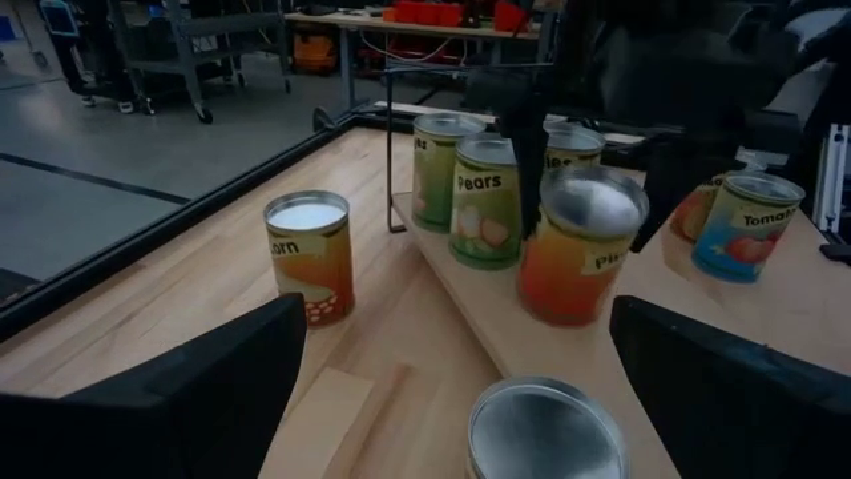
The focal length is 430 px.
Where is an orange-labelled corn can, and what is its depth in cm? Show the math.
Pixel: (306, 214)
Endpoints: (305, 192), (314, 326)
Apparent size = sqrt((314 - 305)^2 + (326 - 192)^2) = 134 px
Actual size ≈ 11.5 cm
Distance = focal length * actual size / apparent size = 430 * 11.5 / 134 = 36.9 cm
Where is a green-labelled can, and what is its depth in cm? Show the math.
Pixel: (442, 128)
Endpoints: (415, 221), (453, 113)
Apparent size = sqrt((453 - 415)^2 + (221 - 113)^2) = 114 px
Actual size ≈ 11.1 cm
Distance = focal length * actual size / apparent size = 430 * 11.1 / 114 = 41.9 cm
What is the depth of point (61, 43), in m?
3.44
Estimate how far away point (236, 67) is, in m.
4.40
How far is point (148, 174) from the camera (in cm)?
263.3
